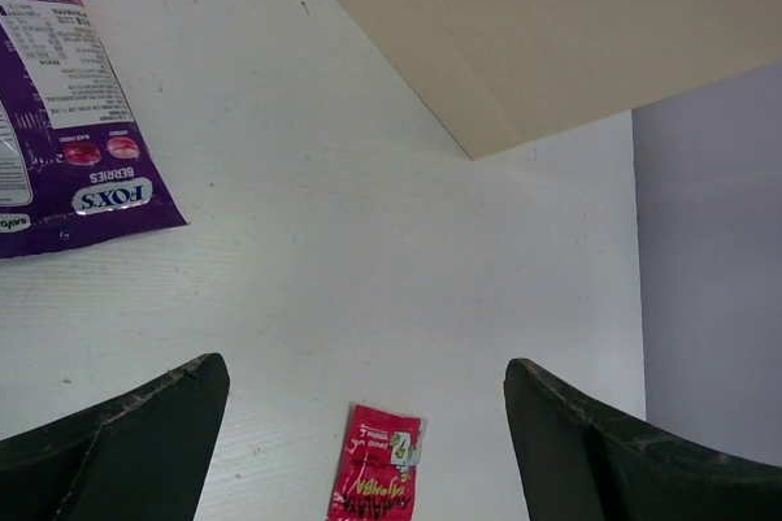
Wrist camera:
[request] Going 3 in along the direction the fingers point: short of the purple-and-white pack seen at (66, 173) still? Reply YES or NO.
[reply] YES
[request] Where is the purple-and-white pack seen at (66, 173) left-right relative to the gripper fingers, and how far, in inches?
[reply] 6.0 in left
